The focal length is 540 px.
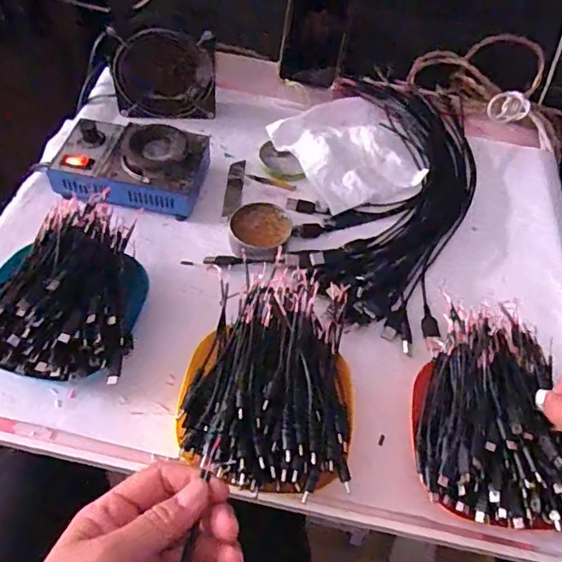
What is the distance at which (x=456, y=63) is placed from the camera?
706mm

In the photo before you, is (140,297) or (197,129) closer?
(140,297)

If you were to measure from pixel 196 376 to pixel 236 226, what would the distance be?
0.179 m

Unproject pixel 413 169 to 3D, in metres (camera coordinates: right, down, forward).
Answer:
(0.158, -0.133, 0.642)

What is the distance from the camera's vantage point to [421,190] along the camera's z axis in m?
0.629

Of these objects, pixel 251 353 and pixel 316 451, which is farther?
pixel 251 353

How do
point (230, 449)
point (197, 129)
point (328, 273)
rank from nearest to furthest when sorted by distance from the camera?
point (230, 449)
point (328, 273)
point (197, 129)

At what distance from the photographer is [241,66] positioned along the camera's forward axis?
2.289 feet

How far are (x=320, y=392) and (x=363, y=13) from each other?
0.615 m

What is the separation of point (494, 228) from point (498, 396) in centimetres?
25.0

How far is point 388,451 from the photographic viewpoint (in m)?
0.443

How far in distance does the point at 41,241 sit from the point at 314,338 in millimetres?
263

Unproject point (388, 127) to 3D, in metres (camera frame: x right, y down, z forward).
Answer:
(0.138, -0.196, 0.687)

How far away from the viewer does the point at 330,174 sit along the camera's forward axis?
23.67 inches

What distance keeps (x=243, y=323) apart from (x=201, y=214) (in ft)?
0.633

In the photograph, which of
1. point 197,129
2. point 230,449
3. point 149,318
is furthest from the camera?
point 197,129

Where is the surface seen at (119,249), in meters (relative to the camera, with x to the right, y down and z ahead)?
(-0.150, -0.029, 0.499)

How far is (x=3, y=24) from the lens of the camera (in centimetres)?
84.7

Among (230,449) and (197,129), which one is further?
(197,129)

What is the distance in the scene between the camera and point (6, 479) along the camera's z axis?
1.438 feet

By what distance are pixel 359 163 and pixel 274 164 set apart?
0.102m

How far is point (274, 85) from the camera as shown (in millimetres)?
708

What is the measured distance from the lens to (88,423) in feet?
1.430
